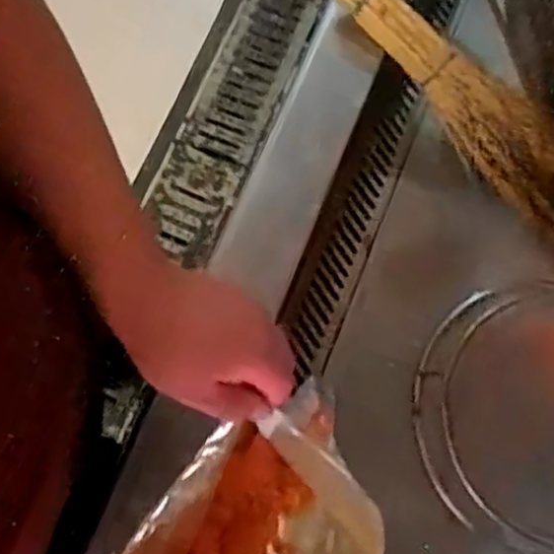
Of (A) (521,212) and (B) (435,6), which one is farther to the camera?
(B) (435,6)

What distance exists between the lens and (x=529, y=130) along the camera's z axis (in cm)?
62.6

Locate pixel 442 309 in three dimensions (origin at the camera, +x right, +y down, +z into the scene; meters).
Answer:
(0.162, 0.030, 0.666)

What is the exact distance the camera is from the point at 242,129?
1.394m

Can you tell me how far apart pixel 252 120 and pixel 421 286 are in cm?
81.6

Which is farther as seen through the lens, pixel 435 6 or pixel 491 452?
pixel 435 6

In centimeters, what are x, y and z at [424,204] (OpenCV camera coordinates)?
(14.9, -7.4, 67.5)

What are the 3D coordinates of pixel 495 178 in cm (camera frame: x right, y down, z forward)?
(21.1, -9.6, 64.7)

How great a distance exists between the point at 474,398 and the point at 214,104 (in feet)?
3.030

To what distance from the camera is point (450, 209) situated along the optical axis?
0.669 meters

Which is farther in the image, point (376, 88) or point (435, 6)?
point (435, 6)

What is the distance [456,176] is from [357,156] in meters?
0.102

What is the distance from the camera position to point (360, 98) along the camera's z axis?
64.6 cm

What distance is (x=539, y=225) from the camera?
25.56 inches

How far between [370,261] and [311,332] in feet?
0.303

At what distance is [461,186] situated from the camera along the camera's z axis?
66.2 centimetres

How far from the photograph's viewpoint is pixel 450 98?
0.629 m

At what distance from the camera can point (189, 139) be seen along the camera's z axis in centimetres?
140.2

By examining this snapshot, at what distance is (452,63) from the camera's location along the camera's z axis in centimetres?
61.2

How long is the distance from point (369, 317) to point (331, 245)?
83 mm

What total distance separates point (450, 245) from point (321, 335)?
0.156m
